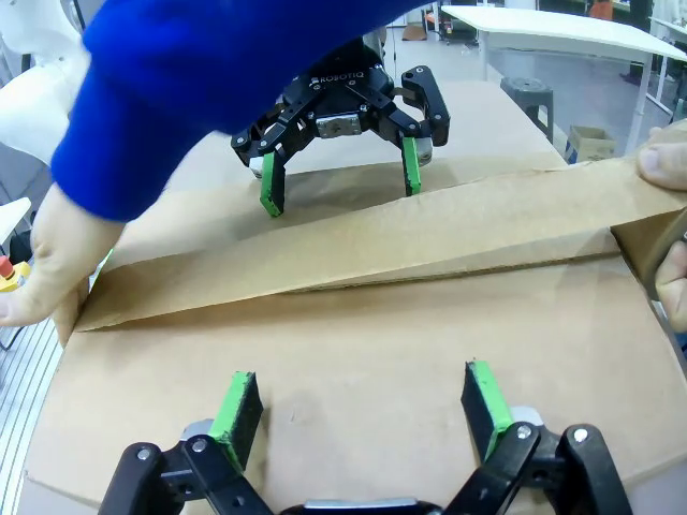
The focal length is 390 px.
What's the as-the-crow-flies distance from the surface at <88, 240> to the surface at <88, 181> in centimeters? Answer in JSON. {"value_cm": 3.5}
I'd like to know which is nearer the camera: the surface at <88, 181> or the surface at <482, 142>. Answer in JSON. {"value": "surface at <88, 181>"}
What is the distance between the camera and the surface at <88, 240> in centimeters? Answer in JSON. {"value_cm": 18.1}
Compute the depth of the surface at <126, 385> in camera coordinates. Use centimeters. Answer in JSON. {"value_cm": 15.8}
